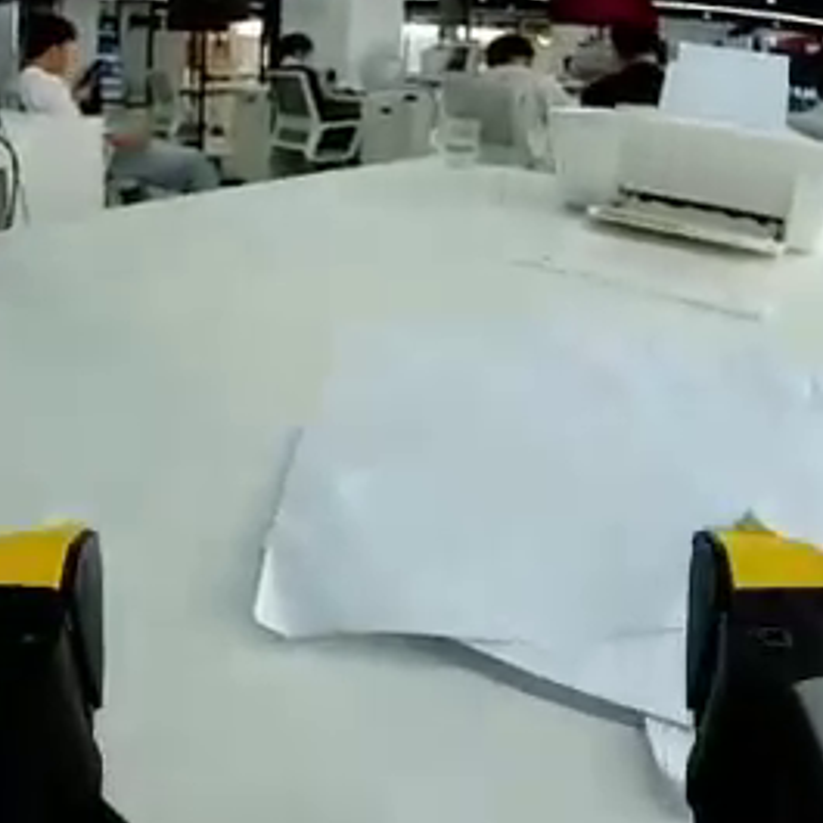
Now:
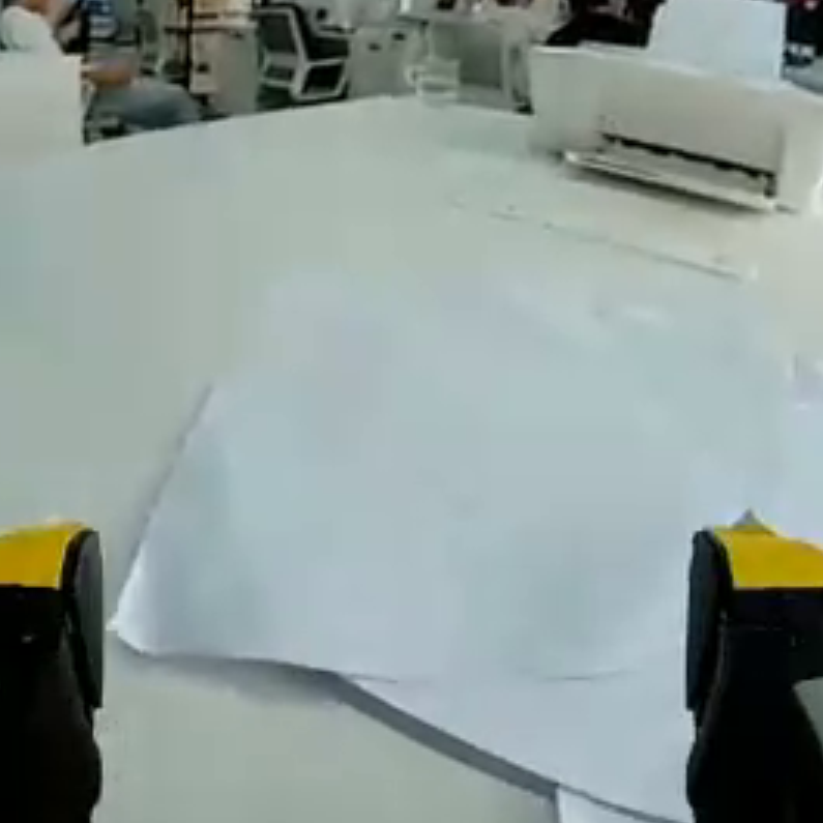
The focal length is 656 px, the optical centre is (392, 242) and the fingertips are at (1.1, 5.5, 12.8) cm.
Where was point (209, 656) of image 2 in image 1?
[340, 634]
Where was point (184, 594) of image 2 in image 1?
[313, 587]
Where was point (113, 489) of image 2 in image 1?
[221, 506]
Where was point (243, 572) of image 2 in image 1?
[364, 567]
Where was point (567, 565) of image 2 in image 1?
[626, 549]
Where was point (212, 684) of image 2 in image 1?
[347, 656]
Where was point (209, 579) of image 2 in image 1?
[334, 573]
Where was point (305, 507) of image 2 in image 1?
[402, 513]
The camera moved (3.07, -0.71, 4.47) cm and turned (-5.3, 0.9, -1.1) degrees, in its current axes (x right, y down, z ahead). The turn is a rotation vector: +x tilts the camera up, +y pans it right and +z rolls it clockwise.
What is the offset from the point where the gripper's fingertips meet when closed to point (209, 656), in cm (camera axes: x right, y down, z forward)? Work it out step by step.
Same point in image 1: (340, 634)
Lens distortion: too large to triangulate
Depth by eye ~ 15.9 cm
Right of the camera ~ -5.4 cm
Down from the camera ~ 12.1 cm
Offset = (right, down, depth) - fingertips = (-5.4, 12.1, 15.9) - (1.1, 5.5, 12.8) = (-6.5, 6.6, 3.1) cm
If I closed now, would that point be between the fingertips? no
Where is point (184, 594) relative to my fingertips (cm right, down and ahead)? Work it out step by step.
Same point in image 1: (313, 587)
Lens distortion: too large to triangulate
Depth by eye ~ 17.8 cm
Right of the camera ~ -6.5 cm
Down from the camera ~ 11.1 cm
Offset = (right, down, depth) - fingertips = (-6.5, 11.1, 17.8) - (1.1, 5.5, 12.8) = (-7.6, 5.6, 5.0) cm
If I closed now, would that point be between the fingertips? no
